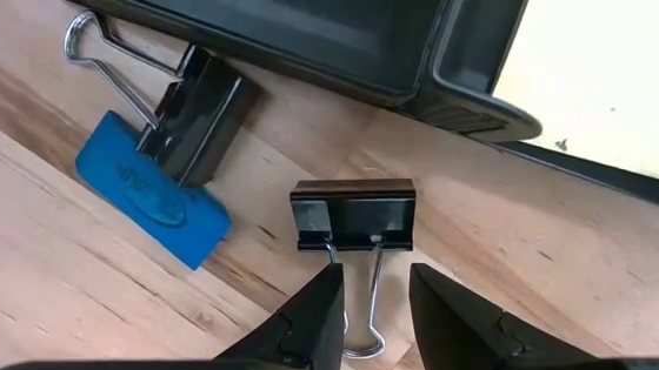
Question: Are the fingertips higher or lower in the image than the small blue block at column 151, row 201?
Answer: The fingertips are lower in the image.

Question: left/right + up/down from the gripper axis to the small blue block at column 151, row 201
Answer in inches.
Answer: Go 2.6 inches left and 0.8 inches up.

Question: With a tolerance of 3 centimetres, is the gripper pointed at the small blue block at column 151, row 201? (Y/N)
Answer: N.

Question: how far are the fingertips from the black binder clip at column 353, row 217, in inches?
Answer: I estimate 0.8 inches.

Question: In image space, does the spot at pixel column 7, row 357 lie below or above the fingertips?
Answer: In the picture, the spot at pixel column 7, row 357 is below the fingertips.

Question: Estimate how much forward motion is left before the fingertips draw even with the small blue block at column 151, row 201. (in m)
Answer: Around 0.007 metres forward.

